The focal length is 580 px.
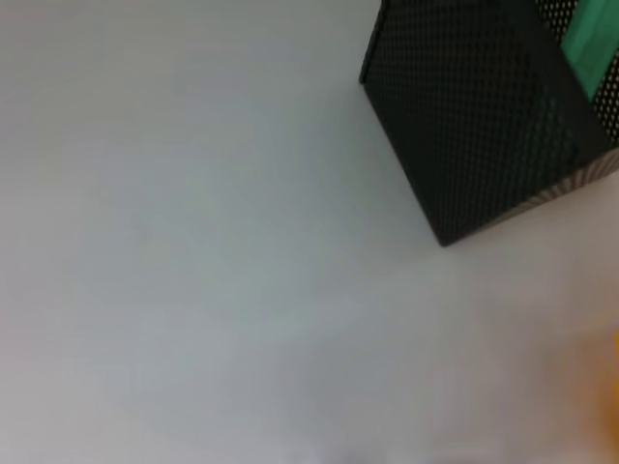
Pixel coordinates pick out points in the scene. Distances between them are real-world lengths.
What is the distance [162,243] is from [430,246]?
0.095m

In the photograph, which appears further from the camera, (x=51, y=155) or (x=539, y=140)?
(x=51, y=155)

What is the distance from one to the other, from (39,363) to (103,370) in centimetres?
2.1

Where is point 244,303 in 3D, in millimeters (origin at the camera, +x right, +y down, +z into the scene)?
(-25, 24, 202)

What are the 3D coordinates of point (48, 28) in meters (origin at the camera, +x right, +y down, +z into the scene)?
(-0.098, -0.075, 0.217)

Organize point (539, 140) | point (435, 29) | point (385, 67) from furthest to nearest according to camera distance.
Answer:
1. point (385, 67)
2. point (435, 29)
3. point (539, 140)

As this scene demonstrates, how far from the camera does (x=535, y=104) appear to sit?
0.392ft

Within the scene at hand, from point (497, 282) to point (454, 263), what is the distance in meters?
0.017

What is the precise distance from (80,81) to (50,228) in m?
0.055

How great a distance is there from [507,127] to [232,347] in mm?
116

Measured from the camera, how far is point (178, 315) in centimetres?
19.9

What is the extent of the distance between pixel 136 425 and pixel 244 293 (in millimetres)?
54

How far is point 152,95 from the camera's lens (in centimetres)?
21.5

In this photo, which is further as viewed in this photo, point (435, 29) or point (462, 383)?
point (462, 383)

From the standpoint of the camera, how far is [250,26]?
223mm

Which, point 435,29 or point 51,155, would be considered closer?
point 435,29

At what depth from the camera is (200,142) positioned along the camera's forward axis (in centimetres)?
21.2

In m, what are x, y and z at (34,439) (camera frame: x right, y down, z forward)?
(-0.090, 0.066, 0.189)

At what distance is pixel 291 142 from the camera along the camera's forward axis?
215 mm

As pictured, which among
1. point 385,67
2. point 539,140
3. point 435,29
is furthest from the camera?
point 385,67

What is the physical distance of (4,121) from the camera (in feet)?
0.685

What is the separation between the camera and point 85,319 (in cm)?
19.7

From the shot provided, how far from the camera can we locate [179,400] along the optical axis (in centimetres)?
19.4
